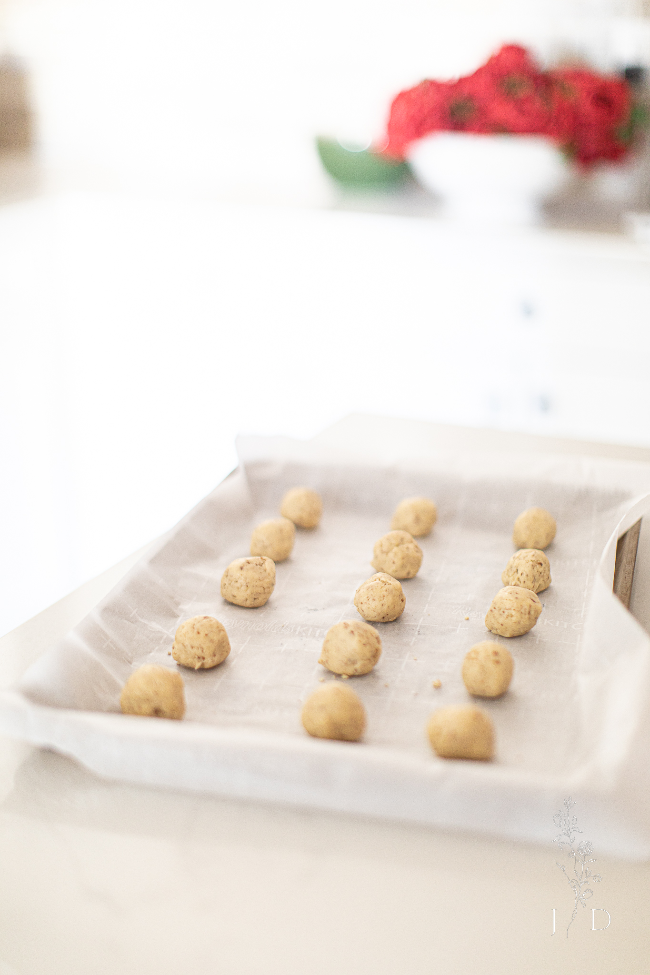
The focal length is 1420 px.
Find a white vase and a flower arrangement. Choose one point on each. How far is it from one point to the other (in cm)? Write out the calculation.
White vase: pixel (489, 174), depth ≈ 237.0 cm
Flower arrangement: pixel (520, 108), depth ≈ 233.8 cm
Difference in the image plane ≈ 11.3 cm
Depth difference = 237.0 − 233.8 = 3.2 cm
Straight-line distance = √(difference in the image plane² + depth difference²) = √(11.3² + 3.2²) = 11.7 cm
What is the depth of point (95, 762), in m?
1.096
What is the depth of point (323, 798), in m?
1.080
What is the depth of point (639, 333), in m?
2.278
